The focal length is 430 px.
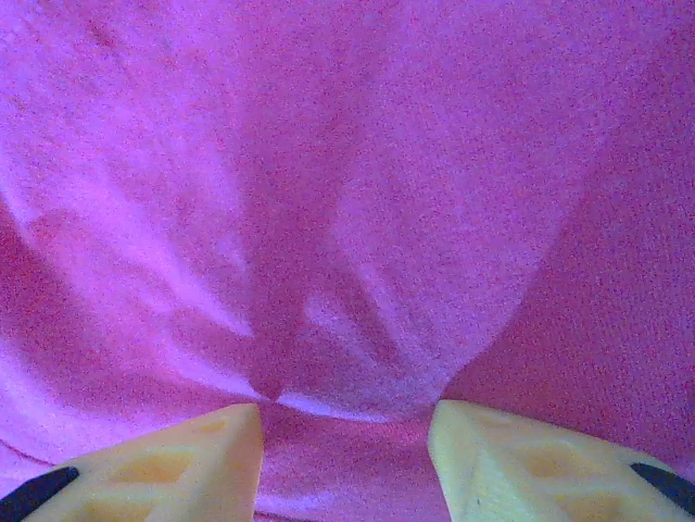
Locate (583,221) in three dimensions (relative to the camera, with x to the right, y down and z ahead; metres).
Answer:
(0.037, -0.006, 0.067)

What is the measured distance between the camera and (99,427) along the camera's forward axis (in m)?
0.102

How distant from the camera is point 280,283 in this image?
7.8 centimetres

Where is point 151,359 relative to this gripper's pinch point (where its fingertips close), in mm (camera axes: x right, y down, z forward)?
(-45, -14, 1)

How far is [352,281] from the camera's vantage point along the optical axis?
7.7 cm

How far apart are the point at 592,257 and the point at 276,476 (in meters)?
0.081

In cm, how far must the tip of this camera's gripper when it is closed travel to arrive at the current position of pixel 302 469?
1.7

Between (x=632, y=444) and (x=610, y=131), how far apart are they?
55 millimetres

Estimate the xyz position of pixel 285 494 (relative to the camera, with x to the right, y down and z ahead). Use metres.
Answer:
(-0.015, 0.055, 0.099)

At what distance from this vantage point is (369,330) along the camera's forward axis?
0.256ft

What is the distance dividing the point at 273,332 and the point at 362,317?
0.058 feet

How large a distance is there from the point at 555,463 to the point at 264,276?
0.061m

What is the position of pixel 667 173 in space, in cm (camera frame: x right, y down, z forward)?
(4.6, -1.3, 6.1)

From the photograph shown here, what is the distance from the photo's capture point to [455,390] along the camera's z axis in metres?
0.083

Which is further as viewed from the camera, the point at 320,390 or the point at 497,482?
the point at 320,390

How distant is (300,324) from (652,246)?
6.0cm

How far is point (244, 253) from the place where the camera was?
7.6 centimetres

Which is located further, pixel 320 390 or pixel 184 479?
pixel 320 390

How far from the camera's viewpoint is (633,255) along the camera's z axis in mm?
66

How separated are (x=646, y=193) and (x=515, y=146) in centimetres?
2.0

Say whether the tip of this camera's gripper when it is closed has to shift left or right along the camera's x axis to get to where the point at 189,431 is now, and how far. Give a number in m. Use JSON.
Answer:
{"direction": "left", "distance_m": 0.030}

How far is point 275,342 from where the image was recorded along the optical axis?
0.270ft

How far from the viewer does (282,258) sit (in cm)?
7.7
